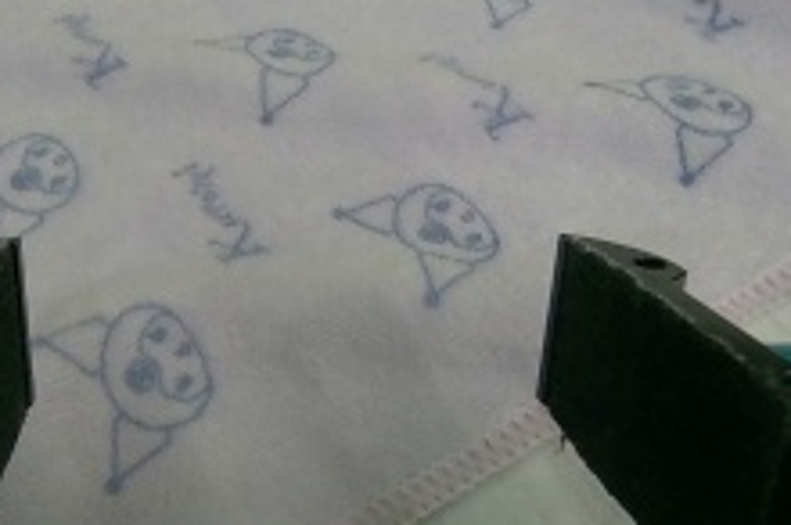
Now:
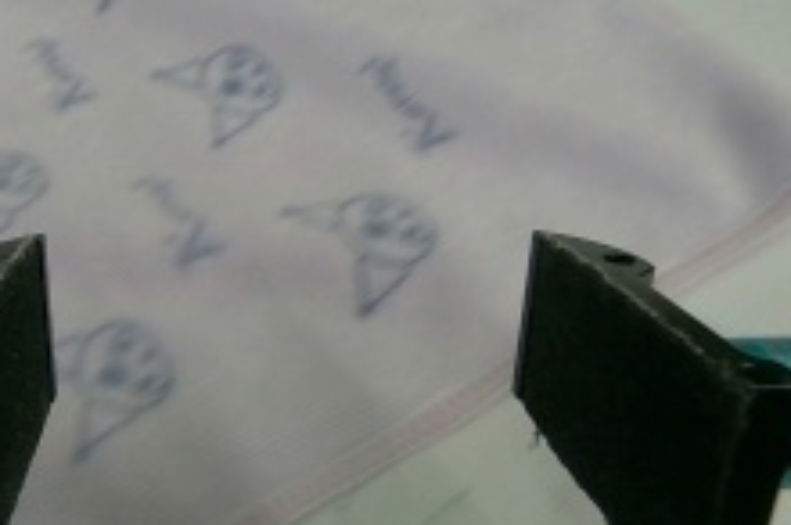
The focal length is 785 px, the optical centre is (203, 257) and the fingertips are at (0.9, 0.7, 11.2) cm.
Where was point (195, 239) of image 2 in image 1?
[503, 106]
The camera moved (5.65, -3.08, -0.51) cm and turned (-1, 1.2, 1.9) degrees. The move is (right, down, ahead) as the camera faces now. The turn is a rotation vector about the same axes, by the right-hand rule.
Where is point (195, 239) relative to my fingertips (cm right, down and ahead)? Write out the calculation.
In image 1: (503, 106)
Lens distortion: small
With the camera's turn undone = (503, 106) rotated by (1, -1.2, -1.9) degrees = (480, 83)
Parallax in x = 480 - 195 = 285 px
Pixels from centre = 480 - 203 = 277 px
Depth = (focal length · move right - pixels from centre · move ahead) / parallax = (785 · 5.65 - 277 · (-0.51)) / 285 = (4435.25 - (-141.27)) / 285 = 4576.52 / 285 = 16.1 cm
Right of the camera = (x - centre x) · depth / focal length = (195 - 203) · 16.1 / 785 = -0.2 cm
Down from the camera = (y - centre y) · depth / focal length = (239 - 257) · 16.1 / 785 = -0.4 cm
From the fingertips = (right, down, depth) - fingertips = (-0.2, -0.4, 16.1) - (0.9, 0.7, 11.2) = (-1.1, -1.1, 4.9) cm
Would closing now pinch that exact spot? no
